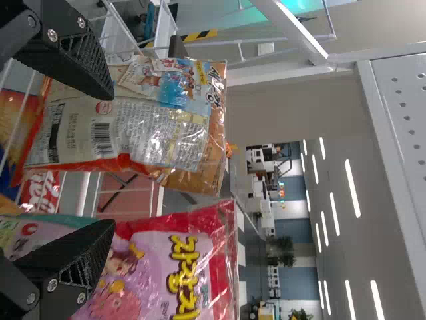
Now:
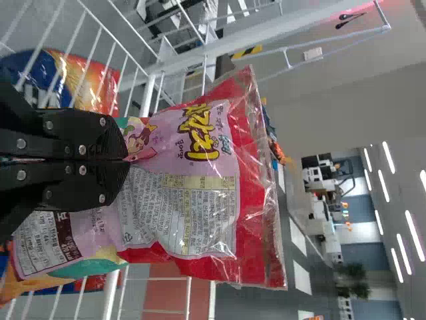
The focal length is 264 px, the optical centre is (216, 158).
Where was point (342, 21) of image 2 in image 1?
hidden
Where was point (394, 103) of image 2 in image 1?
[331, 105]
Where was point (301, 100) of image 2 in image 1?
[251, 94]
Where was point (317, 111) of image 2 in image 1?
[264, 106]
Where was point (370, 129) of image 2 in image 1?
[309, 125]
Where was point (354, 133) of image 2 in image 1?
[295, 128]
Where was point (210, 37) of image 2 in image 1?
[163, 12]
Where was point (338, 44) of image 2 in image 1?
[289, 43]
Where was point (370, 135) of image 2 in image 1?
[308, 131]
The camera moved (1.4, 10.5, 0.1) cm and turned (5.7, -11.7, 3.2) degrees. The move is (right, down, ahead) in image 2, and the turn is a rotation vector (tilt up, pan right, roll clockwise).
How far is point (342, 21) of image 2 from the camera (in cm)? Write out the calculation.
In image 1: hidden, so can't triangulate
Depth ≈ 169.7 cm
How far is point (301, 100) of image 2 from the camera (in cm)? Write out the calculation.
In image 1: (251, 94)
Lens distortion: small
Without the rotation = (251, 94) rotated by (-5.7, 11.7, -3.2) degrees = (304, 116)
Parallax in y = 116 − 100 = 16 px
Pixels from centre = 116 − 158 = -42 px
Depth = (focal length × move down − pixels from centre × move ahead) / parallax = (264 × 10.5 − (-42) × 0.1) / 16 = (2772 − (-4.2)) / 16 = 2776.2 / 16 = 173.5 cm
